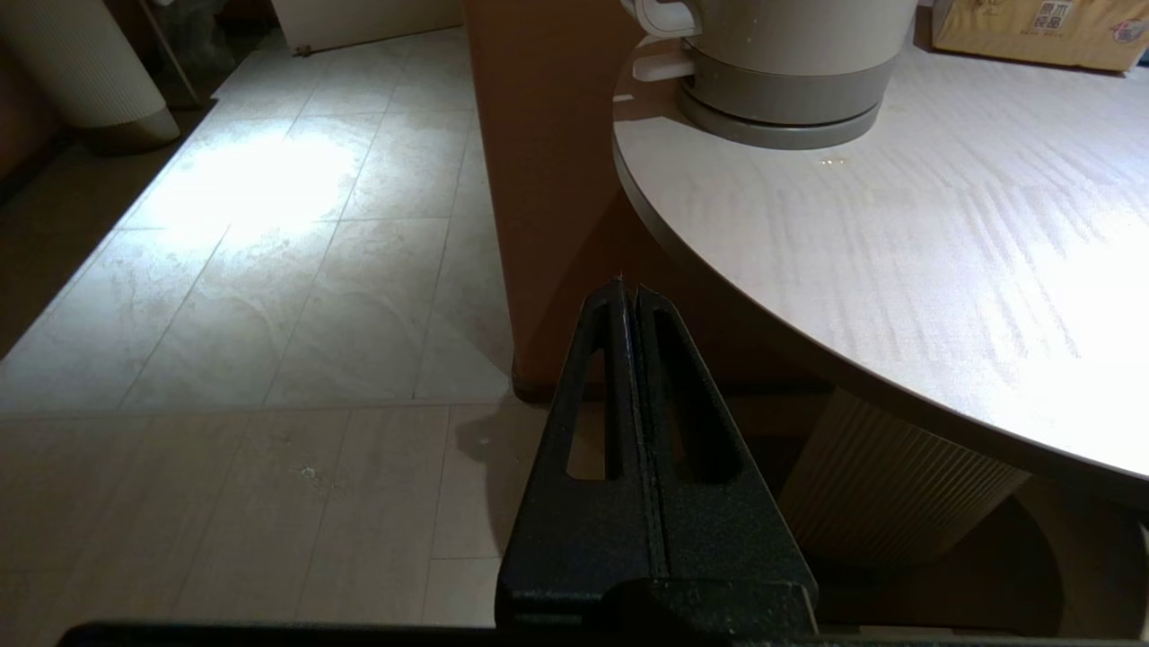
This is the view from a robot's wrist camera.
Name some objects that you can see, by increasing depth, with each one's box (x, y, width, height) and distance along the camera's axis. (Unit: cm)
gray electric kettle: [622, 0, 295, 148], 34.3 cm
white cylindrical bin: [0, 0, 180, 155], 144.3 cm

